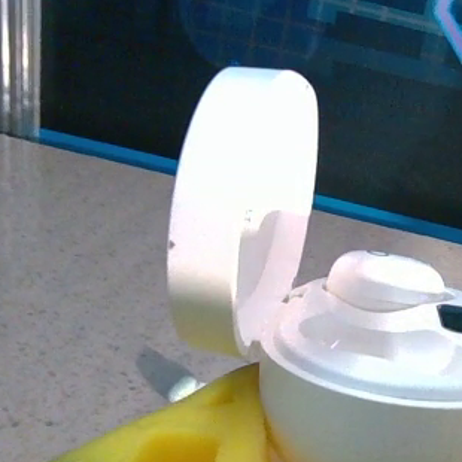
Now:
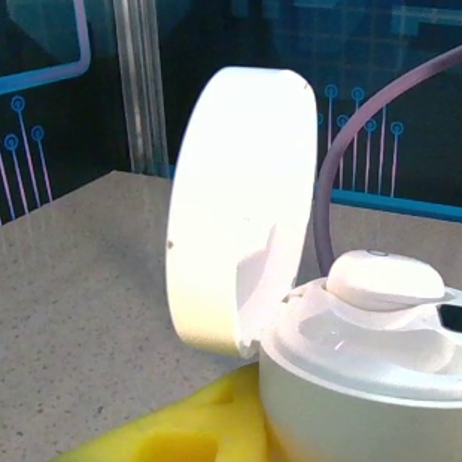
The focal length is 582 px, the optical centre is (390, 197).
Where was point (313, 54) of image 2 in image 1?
[220, 27]
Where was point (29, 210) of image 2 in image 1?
out of view
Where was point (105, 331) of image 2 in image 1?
out of view
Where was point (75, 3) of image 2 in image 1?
out of view
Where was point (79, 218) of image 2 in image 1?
out of view
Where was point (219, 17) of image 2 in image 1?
out of view
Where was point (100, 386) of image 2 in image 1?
out of view
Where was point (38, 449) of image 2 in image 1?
out of view
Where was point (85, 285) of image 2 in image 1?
out of view
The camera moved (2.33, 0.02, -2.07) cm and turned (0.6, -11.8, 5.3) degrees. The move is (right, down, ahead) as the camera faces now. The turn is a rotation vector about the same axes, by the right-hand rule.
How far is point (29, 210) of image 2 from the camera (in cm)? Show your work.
Match in image 1: out of view, so can't triangulate
Estimated depth ≈ 67.2 cm
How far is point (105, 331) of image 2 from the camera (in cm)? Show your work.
Match in image 1: out of view, so can't triangulate
Estimated depth ≈ 47.2 cm
